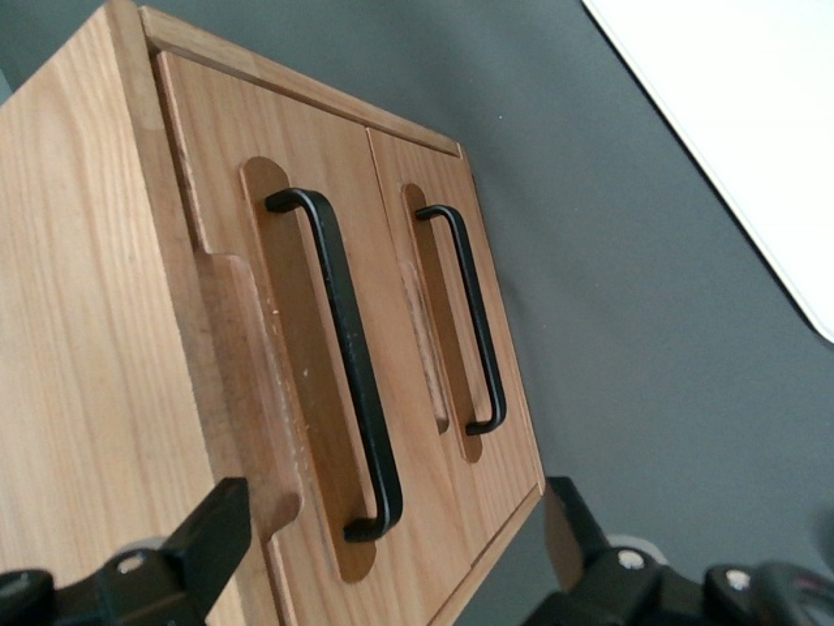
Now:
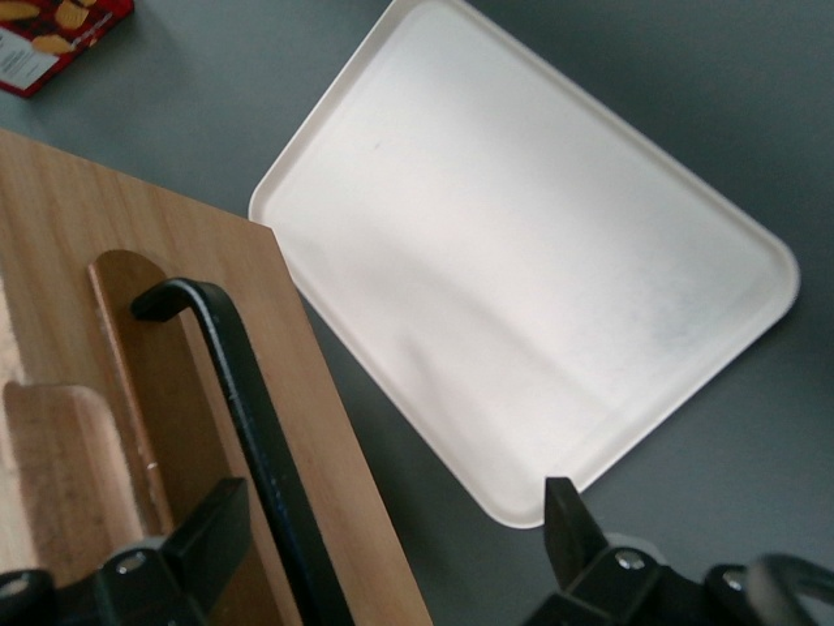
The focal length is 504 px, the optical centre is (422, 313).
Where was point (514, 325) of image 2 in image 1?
out of view
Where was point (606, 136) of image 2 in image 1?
out of view
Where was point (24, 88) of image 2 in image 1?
out of view
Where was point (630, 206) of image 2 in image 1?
out of view
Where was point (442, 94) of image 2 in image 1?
out of view
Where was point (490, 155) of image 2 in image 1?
out of view
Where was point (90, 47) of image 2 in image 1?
out of view
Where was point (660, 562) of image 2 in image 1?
on the gripper
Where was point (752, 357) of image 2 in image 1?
out of view
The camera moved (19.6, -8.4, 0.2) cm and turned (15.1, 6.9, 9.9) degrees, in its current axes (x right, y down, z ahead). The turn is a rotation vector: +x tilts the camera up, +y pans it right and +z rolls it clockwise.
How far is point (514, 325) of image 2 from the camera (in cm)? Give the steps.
Same point in image 1: out of view, so can't triangulate
Estimated depth ~ 38.1 cm
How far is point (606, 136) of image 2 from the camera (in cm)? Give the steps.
Same point in image 1: out of view, so can't triangulate
Estimated depth ~ 36.0 cm
